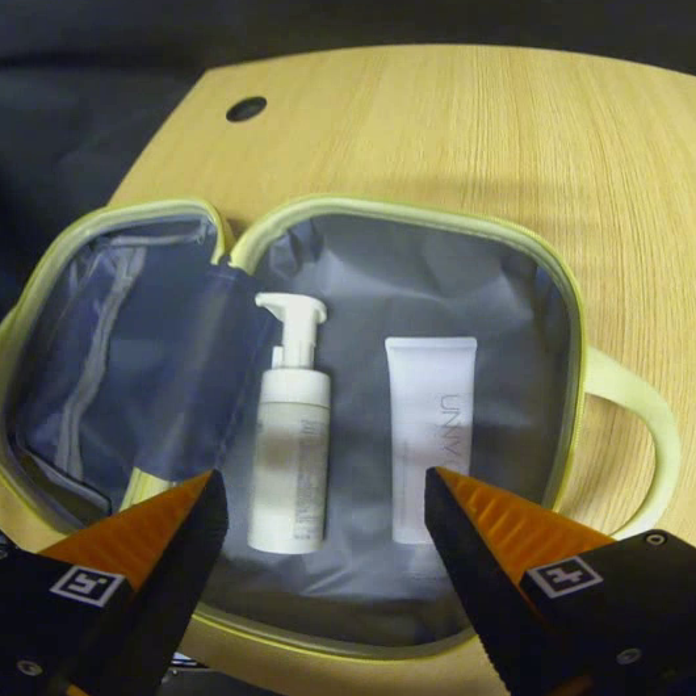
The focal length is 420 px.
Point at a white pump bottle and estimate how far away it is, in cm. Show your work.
Pixel: (292, 444)
Edge pixels: (256, 423), (329, 426)
Size in pixels = sqrt((329 - 256)^2 + (426 - 423)^2) = 73 px
Actual size: about 4.2 cm
Distance from the camera = focal length * actual size / size in pixels = 420 * 4.2 / 73 = 24.2 cm
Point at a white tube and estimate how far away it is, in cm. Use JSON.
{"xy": [427, 432], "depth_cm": 22.4}
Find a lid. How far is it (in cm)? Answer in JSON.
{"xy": [126, 355], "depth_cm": 30.4}
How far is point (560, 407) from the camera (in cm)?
18.3
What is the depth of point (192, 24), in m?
0.428
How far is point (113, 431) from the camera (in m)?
0.273
